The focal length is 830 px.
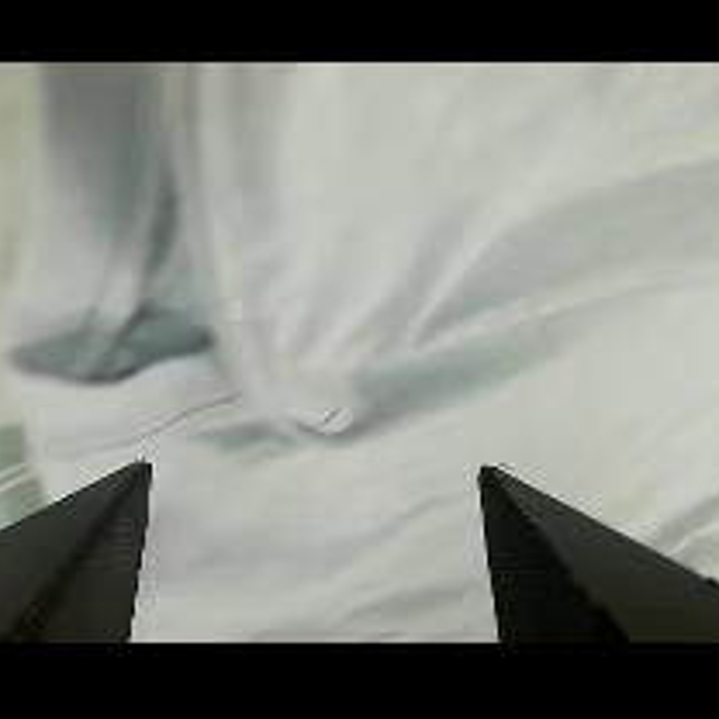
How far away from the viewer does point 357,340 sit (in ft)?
0.786

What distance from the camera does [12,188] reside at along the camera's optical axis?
0.555ft

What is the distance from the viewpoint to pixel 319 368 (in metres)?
0.238

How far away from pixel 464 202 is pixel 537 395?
9.5 cm

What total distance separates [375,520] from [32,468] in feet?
0.416

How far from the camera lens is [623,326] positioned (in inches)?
11.63

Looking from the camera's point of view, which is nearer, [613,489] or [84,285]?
[84,285]

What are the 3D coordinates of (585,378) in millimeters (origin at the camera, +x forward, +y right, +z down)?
(304, 82, 7)

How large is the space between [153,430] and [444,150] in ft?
0.349

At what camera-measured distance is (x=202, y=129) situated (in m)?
0.180

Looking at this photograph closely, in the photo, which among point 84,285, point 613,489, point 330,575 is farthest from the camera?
point 613,489

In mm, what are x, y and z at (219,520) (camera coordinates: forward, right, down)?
(256, -43, 50)

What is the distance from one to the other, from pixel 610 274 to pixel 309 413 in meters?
0.110

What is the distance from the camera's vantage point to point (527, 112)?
0.720 feet

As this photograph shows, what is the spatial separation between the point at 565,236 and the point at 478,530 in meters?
0.131

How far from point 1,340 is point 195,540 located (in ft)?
0.319

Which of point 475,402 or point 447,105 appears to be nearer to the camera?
point 447,105

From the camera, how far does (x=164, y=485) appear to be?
23.6cm

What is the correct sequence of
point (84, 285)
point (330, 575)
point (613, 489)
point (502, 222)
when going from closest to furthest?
1. point (84, 285)
2. point (502, 222)
3. point (330, 575)
4. point (613, 489)

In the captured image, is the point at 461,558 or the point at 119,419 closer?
the point at 119,419

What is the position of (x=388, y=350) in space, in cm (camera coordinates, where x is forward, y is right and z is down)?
(24.8, 0.9, -0.3)

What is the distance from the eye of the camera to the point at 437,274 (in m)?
0.239

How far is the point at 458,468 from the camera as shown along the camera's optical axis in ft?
0.985
